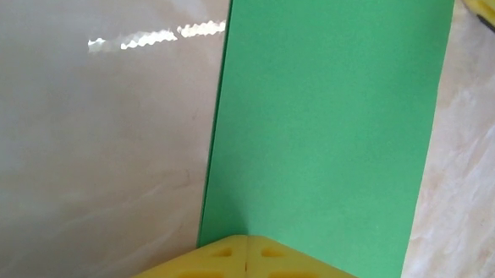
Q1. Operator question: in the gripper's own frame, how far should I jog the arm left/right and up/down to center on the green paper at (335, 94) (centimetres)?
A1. right 2.6, up 3.9

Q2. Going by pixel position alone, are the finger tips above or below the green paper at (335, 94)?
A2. below

